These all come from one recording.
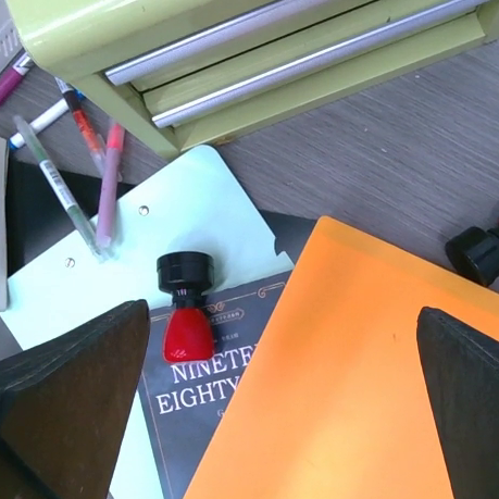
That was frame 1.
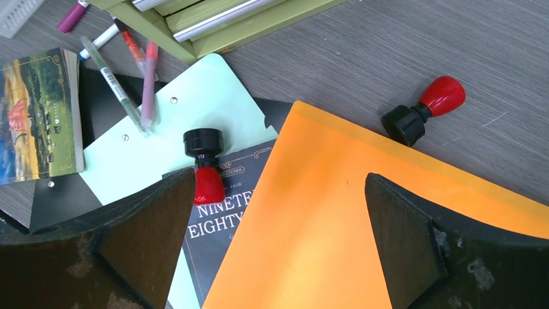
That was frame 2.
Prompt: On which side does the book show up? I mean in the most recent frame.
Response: left

